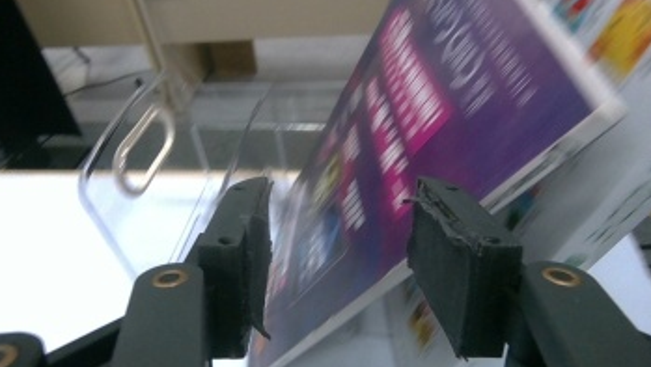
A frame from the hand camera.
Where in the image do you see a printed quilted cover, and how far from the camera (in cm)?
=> not in view
Say whether the spot at pixel (271, 56) sits closer to the lens than the spot at pixel (293, 30) does.
=> no
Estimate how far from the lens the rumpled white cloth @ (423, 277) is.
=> not in frame
Point to the tilted purple book.
=> (431, 133)
